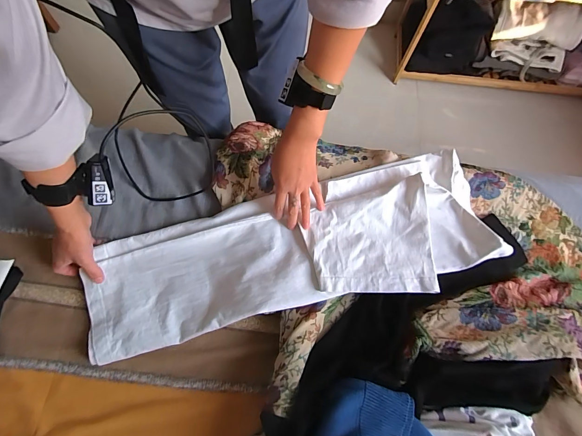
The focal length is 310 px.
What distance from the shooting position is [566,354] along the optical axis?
451 mm

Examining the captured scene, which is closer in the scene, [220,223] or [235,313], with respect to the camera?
[235,313]

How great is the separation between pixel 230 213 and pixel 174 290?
0.167m

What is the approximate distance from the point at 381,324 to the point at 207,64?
543mm

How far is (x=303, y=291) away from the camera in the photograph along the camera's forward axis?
0.516 m

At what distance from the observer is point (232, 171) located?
0.596 m

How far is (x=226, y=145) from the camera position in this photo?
0.629m

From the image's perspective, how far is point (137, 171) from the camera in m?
0.620

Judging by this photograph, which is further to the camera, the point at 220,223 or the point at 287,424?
the point at 220,223

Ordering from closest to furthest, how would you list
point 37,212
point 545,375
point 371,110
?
point 545,375
point 37,212
point 371,110

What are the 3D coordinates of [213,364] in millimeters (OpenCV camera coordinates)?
(-132, 247, 528)

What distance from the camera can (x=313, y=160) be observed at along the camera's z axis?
0.508 m

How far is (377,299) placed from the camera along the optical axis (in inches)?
20.75

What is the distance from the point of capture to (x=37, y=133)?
0.327 meters

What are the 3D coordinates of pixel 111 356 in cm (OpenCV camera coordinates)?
(-29.4, 22.6, 50.5)

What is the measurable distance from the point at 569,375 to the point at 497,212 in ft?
0.914

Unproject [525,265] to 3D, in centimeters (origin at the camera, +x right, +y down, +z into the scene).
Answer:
(42.3, 8.5, 58.7)

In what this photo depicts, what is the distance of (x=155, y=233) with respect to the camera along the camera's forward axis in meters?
0.575

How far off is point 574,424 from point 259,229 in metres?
0.583

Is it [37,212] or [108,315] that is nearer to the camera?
[108,315]

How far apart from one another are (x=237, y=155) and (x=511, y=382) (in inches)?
22.85

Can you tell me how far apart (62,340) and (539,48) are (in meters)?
1.734

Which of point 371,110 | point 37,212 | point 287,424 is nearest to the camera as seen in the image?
point 287,424
